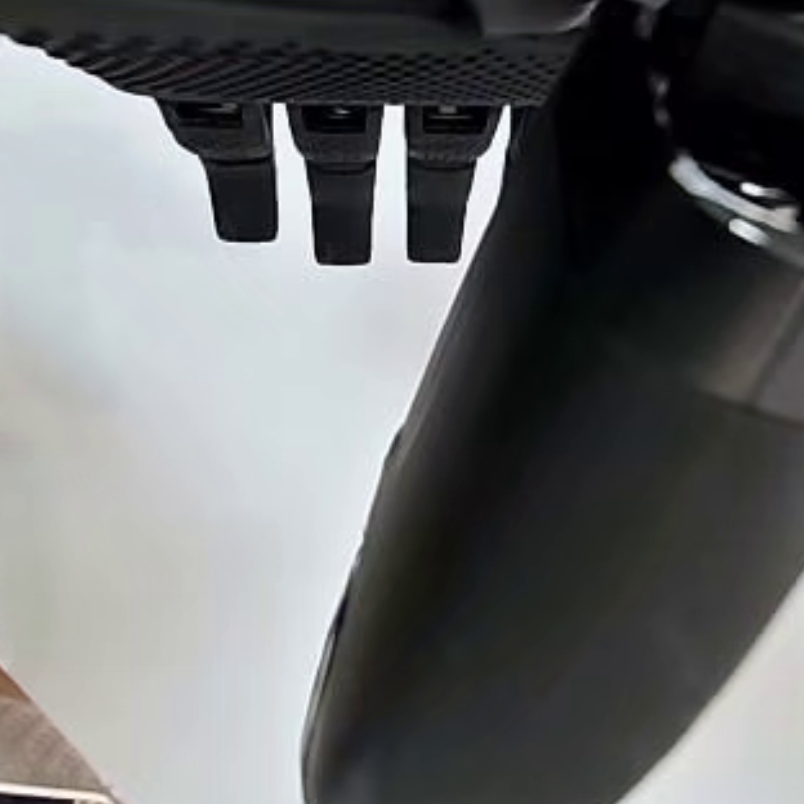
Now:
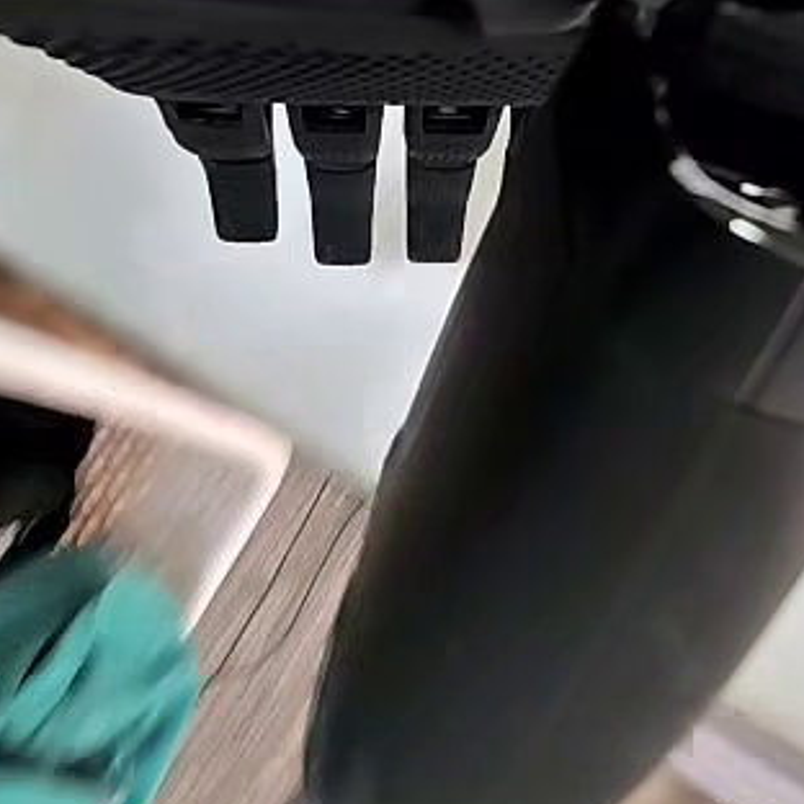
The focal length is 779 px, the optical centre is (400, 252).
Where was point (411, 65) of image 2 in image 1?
on the gripper
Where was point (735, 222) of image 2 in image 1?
on the gripper
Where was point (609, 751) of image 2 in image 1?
on the gripper
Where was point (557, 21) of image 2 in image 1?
on the gripper
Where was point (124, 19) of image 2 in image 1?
on the gripper
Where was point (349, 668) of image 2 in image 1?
on the gripper
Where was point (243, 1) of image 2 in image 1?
on the gripper
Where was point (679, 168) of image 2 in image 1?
on the gripper
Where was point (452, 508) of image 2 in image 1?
on the gripper
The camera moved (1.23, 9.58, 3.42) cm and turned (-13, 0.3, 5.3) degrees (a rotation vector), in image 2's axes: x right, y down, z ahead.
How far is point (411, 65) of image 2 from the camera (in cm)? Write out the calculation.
Match in image 1: it moves with the camera, so can't triangulate
Depth by eye ≈ 7.7 cm
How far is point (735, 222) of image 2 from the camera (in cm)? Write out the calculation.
Match in image 1: it moves with the camera, so can't triangulate
Depth by eye ≈ 5.0 cm
